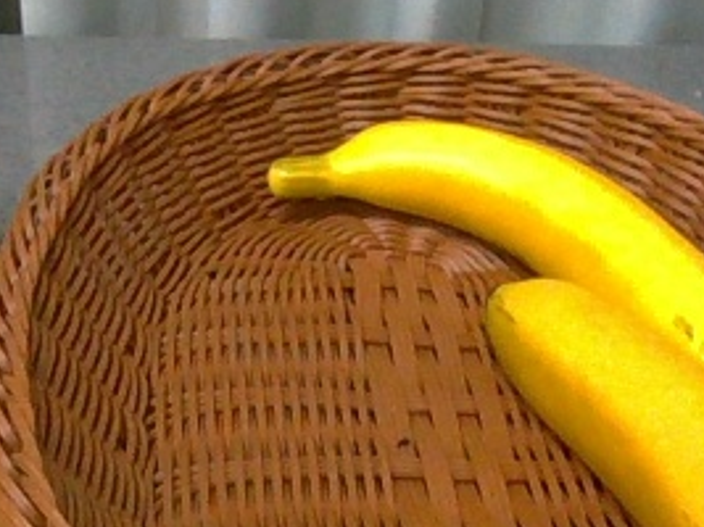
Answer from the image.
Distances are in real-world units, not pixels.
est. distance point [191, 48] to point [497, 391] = 345 millimeters
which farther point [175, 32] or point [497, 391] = Point [175, 32]
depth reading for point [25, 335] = 261 millimeters
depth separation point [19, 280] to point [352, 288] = 100 millimeters
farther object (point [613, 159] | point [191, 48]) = Point [191, 48]
